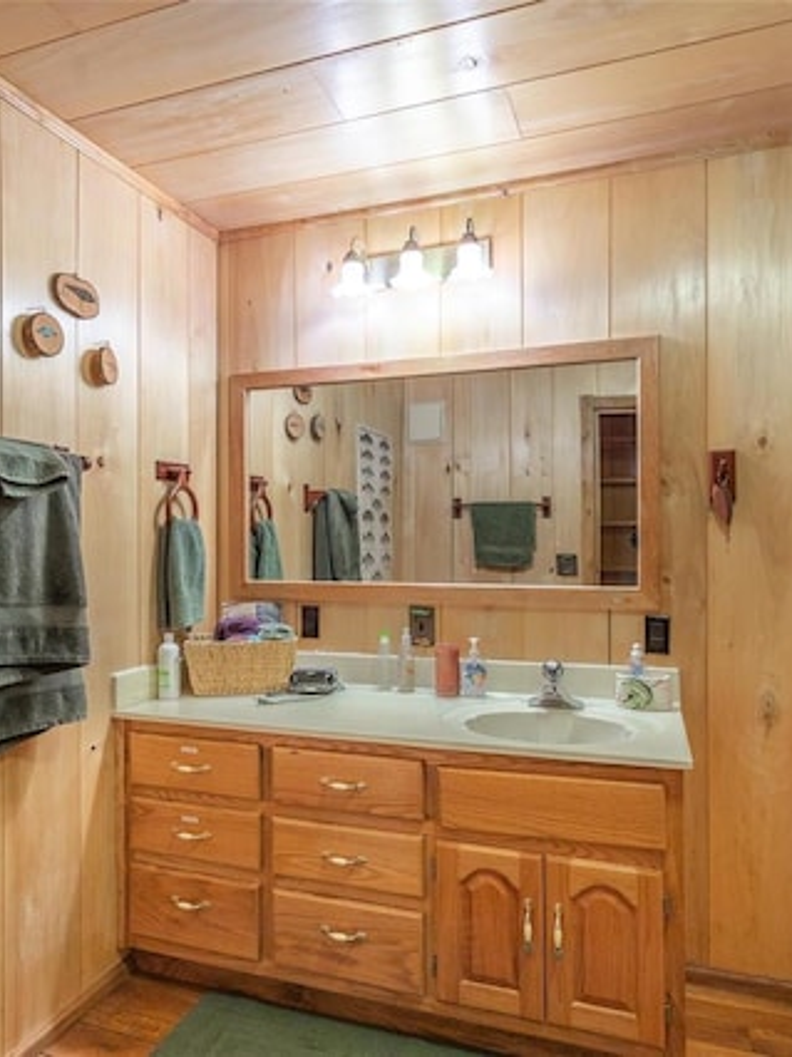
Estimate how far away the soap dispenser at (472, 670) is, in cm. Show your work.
Endpoints: (473, 636), (473, 697)
True span ≈ 18.5 cm
Span in the image = 697 - 636 = 61 px
Focal length ≈ 750 px
Distance from the camera = focal length * true span / span in the image = 750 * 18.5 / 61 = 227.5 cm
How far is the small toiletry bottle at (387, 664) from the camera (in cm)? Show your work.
Endpoints: (386, 631), (386, 690)
True span ≈ 18.9 cm
Span in the image = 690 - 631 = 59 px
Distance from the camera = focal length * true span / span in the image = 750 * 18.9 / 59 = 240.3 cm
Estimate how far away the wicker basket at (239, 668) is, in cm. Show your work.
Endpoints: (183, 665), (294, 665)
True span ≈ 33.9 cm
Span in the image = 294 - 183 = 111 px
Distance from the camera = focal length * true span / span in the image = 750 * 33.9 / 111 = 229.1 cm
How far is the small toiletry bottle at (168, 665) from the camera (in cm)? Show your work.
Endpoints: (169, 631), (168, 699)
True span ≈ 20.6 cm
Span in the image = sqrt((169 - 168)^2 + (699 - 631)^2) = 68 px
Distance from the camera = focal length * true span / span in the image = 750 * 20.6 / 68 = 227.2 cm
